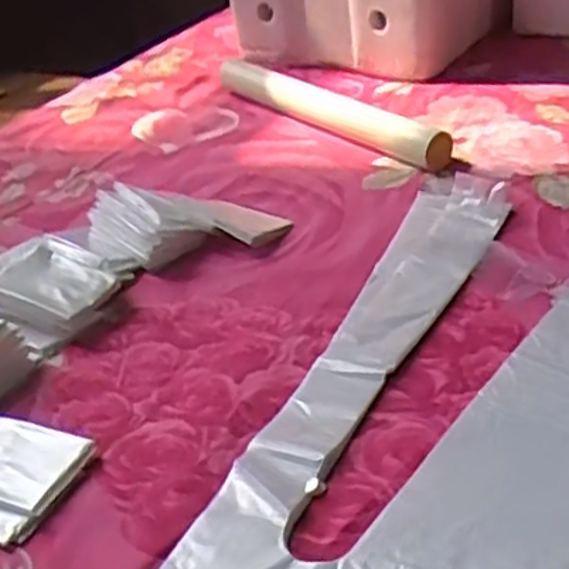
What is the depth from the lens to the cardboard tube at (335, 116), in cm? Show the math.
Edge pixels: (220, 70), (451, 157)
Physical size across the line of sight ≈ 27.5 cm
Size in pixels = √((451 - 220)² + (157 - 70)²) = 247 px
Focal length ≈ 820 px
Depth = focal length × physical size / size in pixels = 820 × 27.5 / 247 = 91.3 cm
